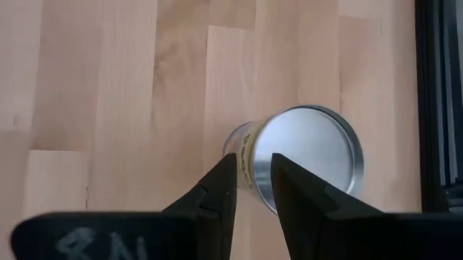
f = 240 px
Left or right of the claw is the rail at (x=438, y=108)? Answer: Right.
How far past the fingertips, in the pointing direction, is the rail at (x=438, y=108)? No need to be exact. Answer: 15 centimeters.
